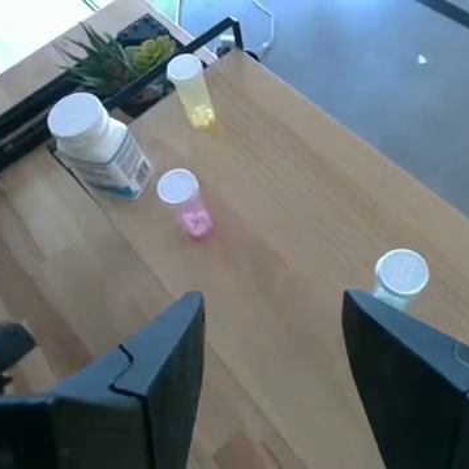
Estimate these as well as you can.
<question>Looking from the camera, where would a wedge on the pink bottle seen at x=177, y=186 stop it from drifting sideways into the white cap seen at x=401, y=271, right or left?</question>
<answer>right</answer>
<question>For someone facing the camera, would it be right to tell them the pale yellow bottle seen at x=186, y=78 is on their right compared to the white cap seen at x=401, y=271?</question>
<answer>yes</answer>
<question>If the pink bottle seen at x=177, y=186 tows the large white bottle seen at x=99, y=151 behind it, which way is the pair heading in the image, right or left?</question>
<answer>right</answer>
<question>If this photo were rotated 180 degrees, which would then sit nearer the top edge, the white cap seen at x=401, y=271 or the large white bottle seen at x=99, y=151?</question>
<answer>the white cap</answer>
